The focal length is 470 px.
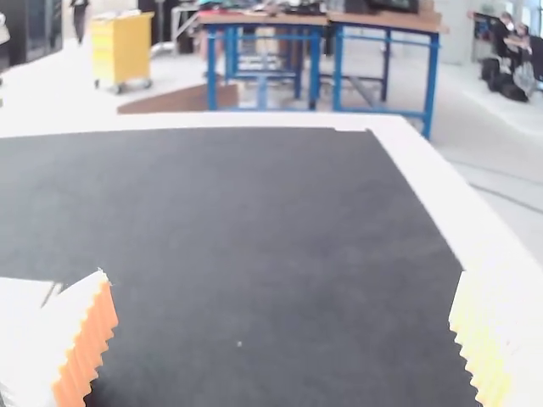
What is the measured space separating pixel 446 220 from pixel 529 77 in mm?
6787

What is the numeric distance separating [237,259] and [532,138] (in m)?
4.263

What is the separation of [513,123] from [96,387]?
489.5 centimetres

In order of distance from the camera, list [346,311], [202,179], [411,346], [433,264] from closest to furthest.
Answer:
1. [411,346]
2. [346,311]
3. [433,264]
4. [202,179]

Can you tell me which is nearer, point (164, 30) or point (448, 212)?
point (448, 212)

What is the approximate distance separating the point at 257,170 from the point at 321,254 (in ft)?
0.877

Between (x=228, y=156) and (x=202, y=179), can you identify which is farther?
(x=228, y=156)

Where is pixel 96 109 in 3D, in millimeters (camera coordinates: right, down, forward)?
(-1706, -977, 4002)

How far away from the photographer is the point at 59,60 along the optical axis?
6536 millimetres

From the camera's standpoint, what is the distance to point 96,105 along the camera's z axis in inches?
164.19

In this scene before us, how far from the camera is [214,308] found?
1.418 feet

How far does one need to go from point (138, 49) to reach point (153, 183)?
4.472 meters

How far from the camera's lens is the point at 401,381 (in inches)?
13.56

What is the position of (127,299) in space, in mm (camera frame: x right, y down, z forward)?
(-149, 86, 437)

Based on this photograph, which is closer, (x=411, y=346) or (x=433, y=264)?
(x=411, y=346)

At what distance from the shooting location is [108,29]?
4291 millimetres

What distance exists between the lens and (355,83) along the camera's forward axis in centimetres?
413.1

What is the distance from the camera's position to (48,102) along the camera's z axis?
14.344 ft

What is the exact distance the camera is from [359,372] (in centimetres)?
35.7

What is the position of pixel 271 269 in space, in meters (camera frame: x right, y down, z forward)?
(-0.007, 0.059, 0.496)

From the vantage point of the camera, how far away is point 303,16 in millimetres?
2739

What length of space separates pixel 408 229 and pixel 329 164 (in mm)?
239

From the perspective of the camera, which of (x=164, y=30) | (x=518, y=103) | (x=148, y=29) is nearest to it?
(x=148, y=29)
